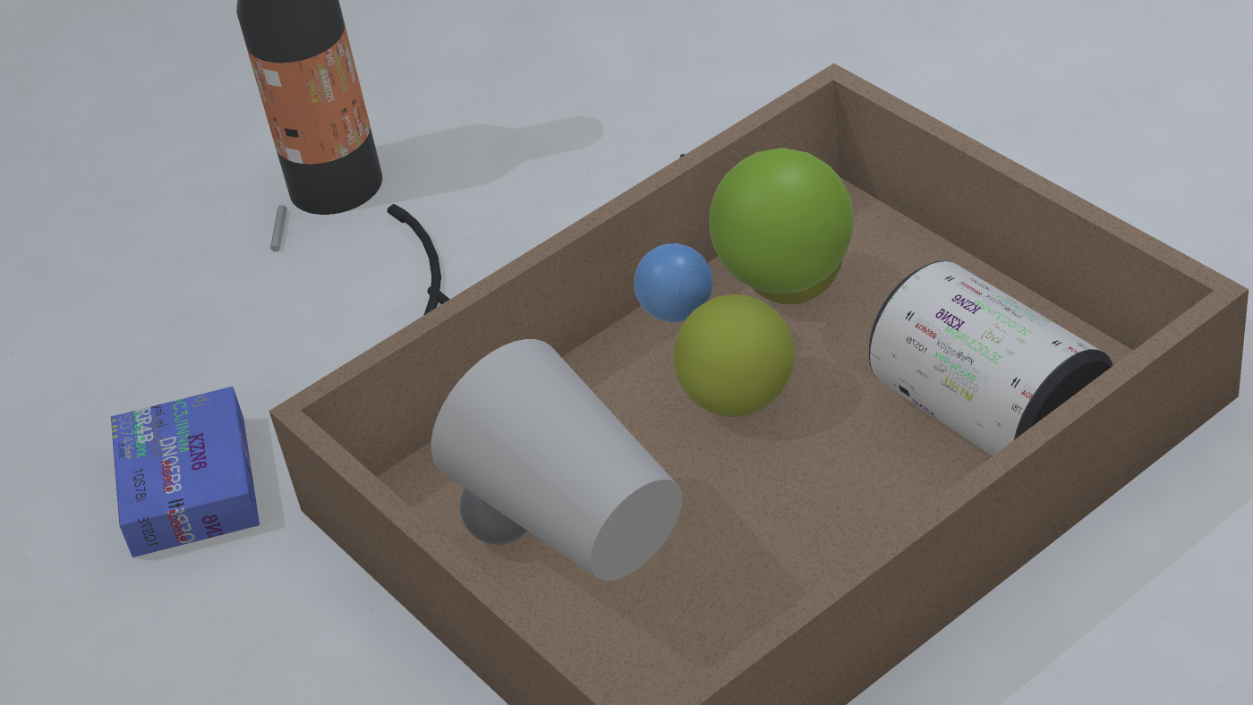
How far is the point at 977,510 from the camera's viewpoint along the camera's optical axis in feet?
3.33

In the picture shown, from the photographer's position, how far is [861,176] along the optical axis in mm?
1289

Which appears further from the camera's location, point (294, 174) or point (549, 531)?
point (294, 174)

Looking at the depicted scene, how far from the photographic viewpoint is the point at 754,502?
1.12m

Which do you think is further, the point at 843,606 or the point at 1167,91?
the point at 1167,91

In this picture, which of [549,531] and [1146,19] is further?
[1146,19]

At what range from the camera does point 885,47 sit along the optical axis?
1406 mm

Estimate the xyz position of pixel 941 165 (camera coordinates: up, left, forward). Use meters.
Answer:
(0.106, -0.177, 1.219)

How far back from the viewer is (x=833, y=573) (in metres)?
1.08

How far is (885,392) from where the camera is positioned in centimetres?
116.7

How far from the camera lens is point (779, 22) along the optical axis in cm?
144.2

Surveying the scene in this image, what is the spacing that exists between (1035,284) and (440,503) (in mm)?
352

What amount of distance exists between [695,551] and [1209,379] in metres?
0.28

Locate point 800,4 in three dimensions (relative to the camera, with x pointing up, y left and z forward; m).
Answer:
(0.234, -0.117, 1.455)

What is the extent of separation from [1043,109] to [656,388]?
330mm

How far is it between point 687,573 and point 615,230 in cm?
21.3

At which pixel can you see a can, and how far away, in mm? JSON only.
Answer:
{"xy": [976, 355], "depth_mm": 1081}

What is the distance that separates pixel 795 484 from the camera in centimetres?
112.5
